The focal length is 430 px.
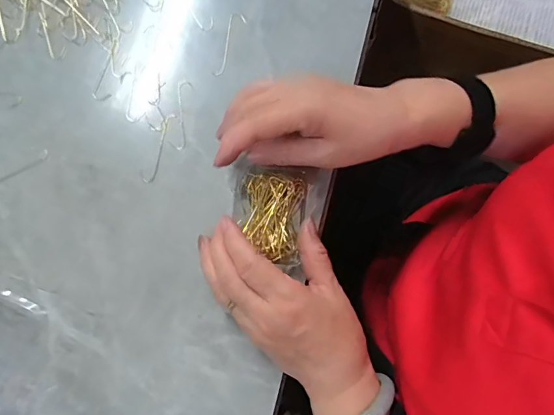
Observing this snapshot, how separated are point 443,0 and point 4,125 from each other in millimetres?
573

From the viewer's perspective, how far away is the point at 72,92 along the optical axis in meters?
0.377

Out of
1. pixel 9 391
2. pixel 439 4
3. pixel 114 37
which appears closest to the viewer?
pixel 9 391

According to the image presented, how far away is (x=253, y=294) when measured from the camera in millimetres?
287

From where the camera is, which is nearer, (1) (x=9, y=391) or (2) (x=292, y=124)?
(2) (x=292, y=124)

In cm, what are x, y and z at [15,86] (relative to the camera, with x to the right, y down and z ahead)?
(-23.4, -10.8, 38.1)

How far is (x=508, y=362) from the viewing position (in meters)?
0.225

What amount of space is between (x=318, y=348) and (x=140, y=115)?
0.797 feet

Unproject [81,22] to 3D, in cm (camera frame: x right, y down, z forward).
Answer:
(-18.1, -17.1, 39.3)

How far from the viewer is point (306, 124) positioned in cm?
28.5

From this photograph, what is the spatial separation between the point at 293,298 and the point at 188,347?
10.7cm

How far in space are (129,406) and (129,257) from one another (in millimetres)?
114

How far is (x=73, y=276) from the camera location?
346 mm

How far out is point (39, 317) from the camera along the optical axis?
340 millimetres

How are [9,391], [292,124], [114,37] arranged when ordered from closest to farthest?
1. [292,124]
2. [9,391]
3. [114,37]

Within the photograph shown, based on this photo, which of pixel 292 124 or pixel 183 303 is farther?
pixel 183 303

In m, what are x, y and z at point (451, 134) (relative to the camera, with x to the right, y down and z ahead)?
(0.131, -0.054, 0.321)

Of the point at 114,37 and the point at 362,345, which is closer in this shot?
the point at 362,345

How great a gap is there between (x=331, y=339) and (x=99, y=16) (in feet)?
1.146

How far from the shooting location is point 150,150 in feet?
1.197

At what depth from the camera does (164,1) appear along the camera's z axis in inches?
15.85

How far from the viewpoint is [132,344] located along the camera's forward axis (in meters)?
0.333

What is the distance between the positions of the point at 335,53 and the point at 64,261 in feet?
0.969
